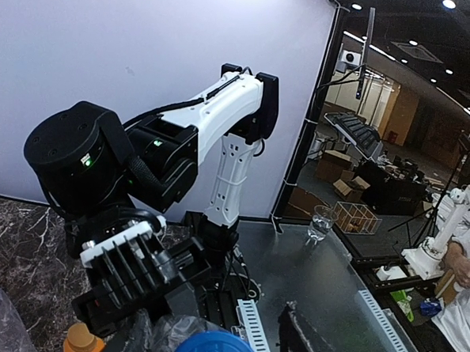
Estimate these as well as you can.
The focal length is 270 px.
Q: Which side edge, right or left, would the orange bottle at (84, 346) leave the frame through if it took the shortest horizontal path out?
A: Left
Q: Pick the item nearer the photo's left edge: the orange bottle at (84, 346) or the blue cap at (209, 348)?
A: The orange bottle
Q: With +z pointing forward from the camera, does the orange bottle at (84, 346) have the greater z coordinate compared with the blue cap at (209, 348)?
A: Yes
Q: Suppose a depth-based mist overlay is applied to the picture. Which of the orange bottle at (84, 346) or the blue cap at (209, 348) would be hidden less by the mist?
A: The blue cap
